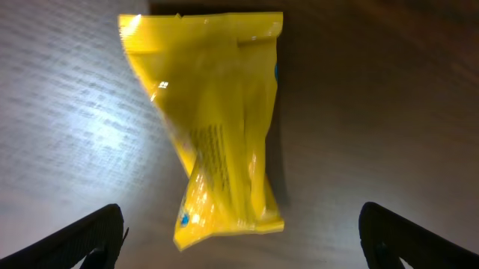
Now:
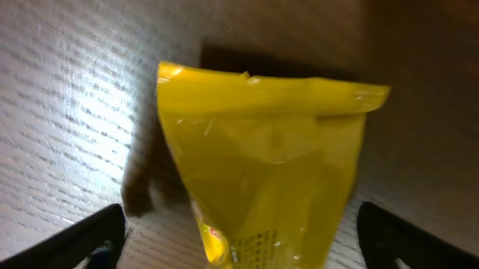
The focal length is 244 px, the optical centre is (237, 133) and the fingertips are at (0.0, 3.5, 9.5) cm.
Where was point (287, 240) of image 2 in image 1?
[231, 130]
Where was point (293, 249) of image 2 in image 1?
[237, 138]
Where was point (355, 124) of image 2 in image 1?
[271, 47]
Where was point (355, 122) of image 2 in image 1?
[271, 46]
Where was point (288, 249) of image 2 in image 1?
[233, 137]
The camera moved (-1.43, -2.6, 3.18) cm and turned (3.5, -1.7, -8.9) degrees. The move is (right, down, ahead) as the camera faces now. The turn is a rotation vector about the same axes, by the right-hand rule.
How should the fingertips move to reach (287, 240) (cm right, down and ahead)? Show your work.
Match in image 1: (231, 130)
Lens distortion: small
Corrected for the turn = (231, 130) rotated by (-3.5, 1.7, 8.9) degrees = (238, 145)
Parallax in y = 145 - 240 = -95 px
Pixels from centre = 145 - 133 = 12 px
Depth = (focal length × move down - pixels from centre × move ahead) / parallax = (244 × (-2.6) - 12 × 3.18) / (-95) = (-634.4 - 38.16) / (-95) = -672.56 / (-95) = 7.1 cm
Right of the camera = (x - centre x) × depth / focal length = (287 - 237) × 7.1 / 244 = 1.5 cm
Down from the camera = (y - centre y) × depth / focal length = (240 - 133) × 7.1 / 244 = 3.1 cm
From the fingertips = (right, down, depth) - fingertips = (1.5, 3.1, 7.1) - (0.0, 3.5, 9.5) = (1.5, -0.4, -2.4) cm
Would closing now pinch that exact spot? maybe
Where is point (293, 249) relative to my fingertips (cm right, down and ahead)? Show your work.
Match in image 1: (237, 138)
Lens distortion: small
Corrected for the turn = (237, 138) rotated by (-3.5, 1.7, 8.9) degrees = (242, 153)
Parallax in y = 153 - 249 = -96 px
Pixels from centre = 153 - 133 = 20 px
Depth = (focal length × move down - pixels from centre × move ahead) / parallax = (244 × (-2.6) - 20 × 3.18) / (-96) = (-634.4 - 63.6) / (-96) = -698 / (-96) = 7.3 cm
Right of the camera = (x - centre x) × depth / focal length = (293 - 237) × 7.3 / 244 = 1.7 cm
Down from the camera = (y - centre y) × depth / focal length = (249 - 133) × 7.3 / 244 = 3.5 cm
From the fingertips = (right, down, depth) - fingertips = (1.7, 3.5, 7.3) - (0.0, 3.5, 9.5) = (1.7, 0.0, -2.2) cm
Would closing now pinch that exact spot? yes
